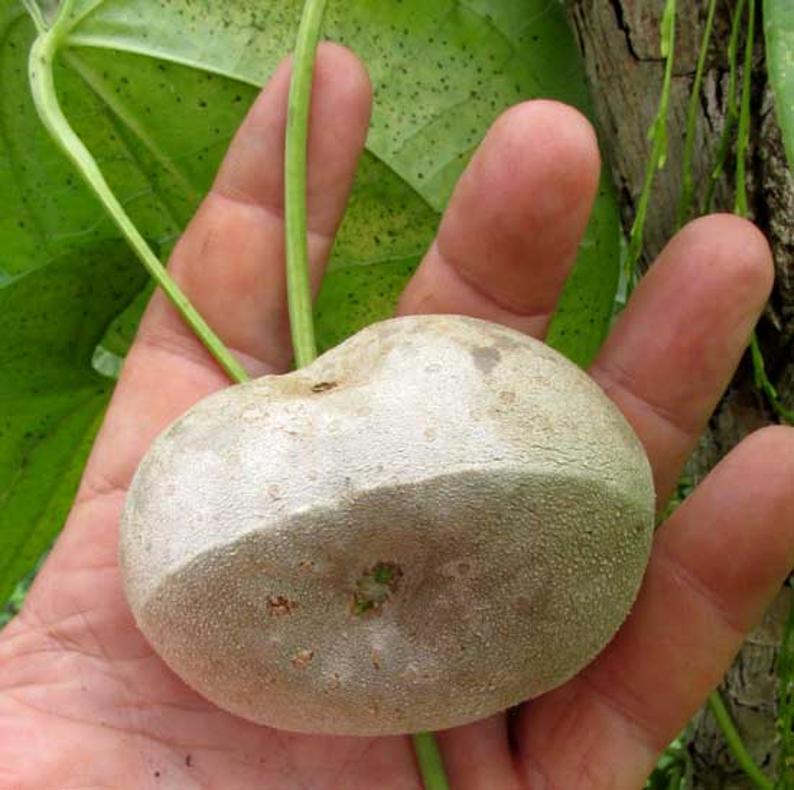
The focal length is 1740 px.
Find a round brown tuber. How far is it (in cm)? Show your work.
Position in the image: (390, 533)
Edges: (126, 589), (650, 477)
Size in pixels = √((650 − 126)² + (589 − 477)²) = 536 px
Real size ≈ 8.5 cm
Depth = focal length × real size / size in pixels = 1740 × 8.5 / 536 = 27.6 cm
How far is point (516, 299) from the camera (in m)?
0.33
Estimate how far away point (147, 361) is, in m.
0.34
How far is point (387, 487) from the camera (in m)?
0.27
